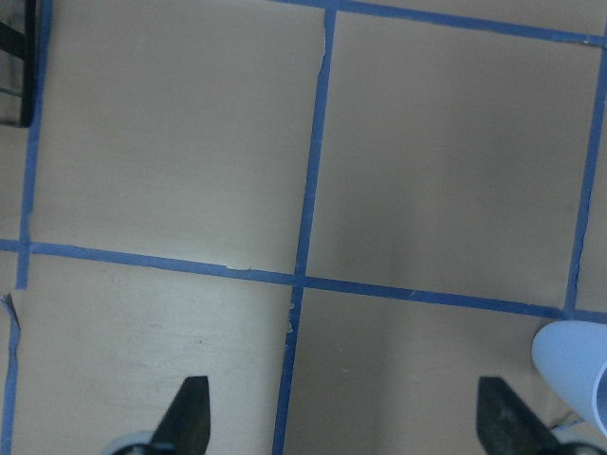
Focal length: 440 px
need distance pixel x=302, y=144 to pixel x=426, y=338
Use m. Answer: 0.20 metres
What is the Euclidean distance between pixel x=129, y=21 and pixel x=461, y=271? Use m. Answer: I get 0.36 metres.
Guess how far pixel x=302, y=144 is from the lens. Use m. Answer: Somewhere near 0.38 metres.
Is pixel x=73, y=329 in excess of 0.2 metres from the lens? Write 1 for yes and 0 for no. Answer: 1
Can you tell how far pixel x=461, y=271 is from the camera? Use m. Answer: Its depth is about 0.39 metres.
